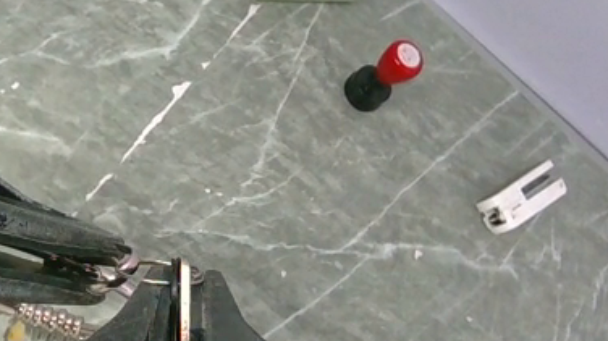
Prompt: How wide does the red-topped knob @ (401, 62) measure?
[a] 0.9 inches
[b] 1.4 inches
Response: b

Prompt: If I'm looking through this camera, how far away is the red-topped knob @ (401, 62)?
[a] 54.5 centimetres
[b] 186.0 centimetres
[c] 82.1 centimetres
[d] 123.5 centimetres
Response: a

